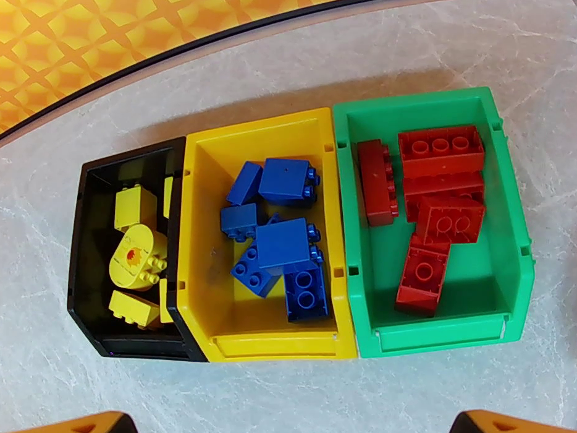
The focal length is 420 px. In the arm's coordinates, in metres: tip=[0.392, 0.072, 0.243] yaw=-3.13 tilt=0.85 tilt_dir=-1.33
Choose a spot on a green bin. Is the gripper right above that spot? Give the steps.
Green bin: pixel (433, 338)
Spot straight below the gripper: (367, 382)
Gap right in the picture ≈ 0.051 m
Gap up in the picture ≈ 0.028 m
Picture right, in the arm's axes = (cos(yaw), sin(yaw)) = (cos(-3.13), sin(-3.13)) = (-1.000, -0.012)
Picture up, in the arm's axes = (-sin(yaw), cos(yaw)) = (0.012, -1.000)
Move = gap right * picture right + gap up * picture up = 0.051 * (-1.000, -0.012) + 0.028 * (0.012, -1.000) = (-0.051, -0.029) m
Goal = tip + move = (0.392, 0.072) + (-0.051, -0.029) = (0.341, 0.043) m
Distance to move = sqrt((-0.051)^2 + (-0.029)^2) = 0.059 m
Lined up (within 0.02 m)? 0.059 >= 0.02, so no
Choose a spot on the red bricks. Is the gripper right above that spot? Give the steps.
Red bricks: pixel (441, 190)
Spot straight below the gripper: (367, 382)
Gap right in the picture ≈ 0.069 m
Gap up in the picture ≈ 0.135 m
Picture right, in the arm's axes = (cos(yaw), sin(yaw)) = (cos(-3.13), sin(-3.13)) = (-1.000, -0.012)
Picture up, in the arm's axes = (-sin(yaw), cos(yaw)) = (0.012, -1.000)
Move = gap right * picture right + gap up * picture up = 0.069 * (-1.000, -0.012) + 0.135 * (0.012, -1.000) = (-0.067, -0.136) m
Goal = tip + move = (0.392, 0.072) + (-0.067, -0.136) = (0.325, -0.064) m
Distance to move = sqrt((-0.067)^2 + (-0.136)^2) = 0.152 m
Lined up (within 0.02 m)? 0.152 >= 0.02, so no
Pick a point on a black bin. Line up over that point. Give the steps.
Black bin: pixel (90, 251)
Spot straight below the gripper: (367, 382)
Gap right in the picture ≈ -0.236 m
Gap up in the picture ≈ 0.111 m
Picture right, in the arm's axes = (cos(yaw), sin(yaw)) = (cos(-3.13), sin(-3.13)) = (-1.000, -0.012)
Picture up, in the arm's axes = (-sin(yaw), cos(yaw)) = (0.012, -1.000)
Move = gap right * picture right + gap up * picture up = -0.236 * (-1.000, -0.012) + 0.111 * (0.012, -1.000) = (0.237, -0.108) m
Goal = tip + move = (0.392, 0.072) + (0.237, -0.108) = (0.629, -0.036) m
Distance to move = sqrt(0.237^2 + (-0.108)^2) = 0.260 m
Lined up to begin with (within 0.02 m)? 0.260 >= 0.02, so no
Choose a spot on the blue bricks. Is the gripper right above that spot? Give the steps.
Blue bricks: pixel (280, 240)
Spot straight below the gripper: (367, 382)
Gap right in the picture ≈ -0.053 m
Gap up in the picture ≈ 0.105 m
Picture right, in the arm's axes = (cos(yaw), sin(yaw)) = (cos(-3.13), sin(-3.13)) = (-1.000, -0.012)
Picture up, in the arm's axes = (-sin(yaw), cos(yaw)) = (0.012, -1.000)
Move = gap right * picture right + gap up * picture up = -0.053 * (-1.000, -0.012) + 0.105 * (0.012, -1.000) = (0.054, -0.104) m
Goal = tip + move = (0.392, 0.072) + (0.054, -0.104) = (0.446, -0.032) m
Distance to move = sqrt(0.054^2 + (-0.104)^2) = 0.117 m
Lined up (within 0.02 m)? 0.117 >= 0.02, so no
